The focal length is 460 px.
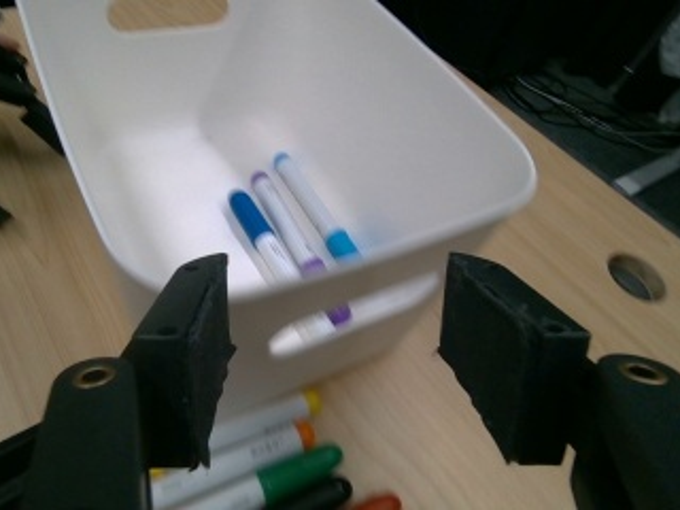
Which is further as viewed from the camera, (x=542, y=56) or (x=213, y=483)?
(x=542, y=56)

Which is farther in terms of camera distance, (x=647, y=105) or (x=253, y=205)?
(x=647, y=105)

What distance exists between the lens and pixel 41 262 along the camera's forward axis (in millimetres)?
281

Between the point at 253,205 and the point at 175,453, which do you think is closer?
the point at 175,453

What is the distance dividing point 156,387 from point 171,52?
0.322 m

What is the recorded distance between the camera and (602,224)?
1.434 feet

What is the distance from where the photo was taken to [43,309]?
263mm

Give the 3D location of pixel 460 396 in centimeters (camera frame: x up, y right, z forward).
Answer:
(-8.9, 7.5, 29.9)

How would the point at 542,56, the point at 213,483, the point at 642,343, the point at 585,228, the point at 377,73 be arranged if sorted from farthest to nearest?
1. the point at 542,56
2. the point at 585,228
3. the point at 642,343
4. the point at 377,73
5. the point at 213,483

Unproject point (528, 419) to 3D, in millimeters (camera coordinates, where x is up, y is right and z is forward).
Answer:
(-25, 29, 73)

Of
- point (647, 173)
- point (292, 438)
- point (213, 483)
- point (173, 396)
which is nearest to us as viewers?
point (173, 396)

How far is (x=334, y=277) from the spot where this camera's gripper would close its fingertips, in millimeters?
36

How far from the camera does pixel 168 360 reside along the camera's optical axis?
66 millimetres

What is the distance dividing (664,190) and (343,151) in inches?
70.10

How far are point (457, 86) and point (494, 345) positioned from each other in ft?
0.607

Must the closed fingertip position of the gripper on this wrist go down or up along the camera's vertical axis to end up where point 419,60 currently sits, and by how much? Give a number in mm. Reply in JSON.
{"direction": "up", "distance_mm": 110}

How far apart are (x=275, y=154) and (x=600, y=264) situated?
284 mm

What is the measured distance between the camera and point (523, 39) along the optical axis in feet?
5.447

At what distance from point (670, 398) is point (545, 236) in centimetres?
37.1

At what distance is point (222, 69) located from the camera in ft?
1.166

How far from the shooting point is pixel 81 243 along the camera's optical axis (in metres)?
0.296

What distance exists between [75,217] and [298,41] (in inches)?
8.03

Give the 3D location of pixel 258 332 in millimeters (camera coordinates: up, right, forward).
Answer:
(-27, -29, 160)

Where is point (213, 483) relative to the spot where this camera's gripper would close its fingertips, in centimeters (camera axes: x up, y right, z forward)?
(-10.5, -6.0, 10.7)

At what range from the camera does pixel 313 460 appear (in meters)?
0.237

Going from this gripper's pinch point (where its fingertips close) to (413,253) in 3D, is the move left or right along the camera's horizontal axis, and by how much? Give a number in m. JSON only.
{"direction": "right", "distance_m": 0.027}

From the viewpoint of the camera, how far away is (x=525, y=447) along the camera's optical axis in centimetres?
7.5
